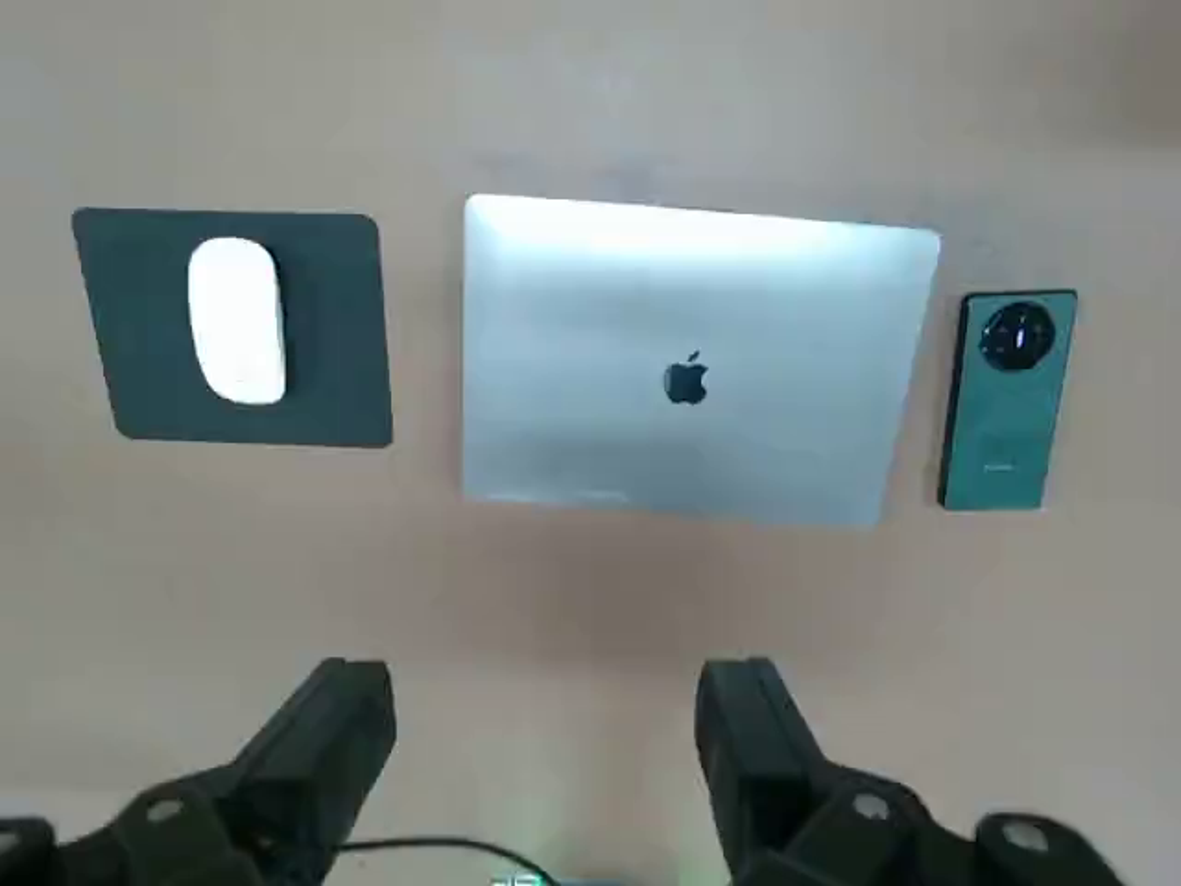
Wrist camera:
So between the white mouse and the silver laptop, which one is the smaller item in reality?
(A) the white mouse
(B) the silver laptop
A
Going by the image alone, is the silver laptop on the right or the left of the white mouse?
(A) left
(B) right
B
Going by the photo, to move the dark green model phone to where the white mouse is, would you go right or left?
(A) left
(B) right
A
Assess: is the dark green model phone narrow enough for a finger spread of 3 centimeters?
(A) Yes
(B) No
B
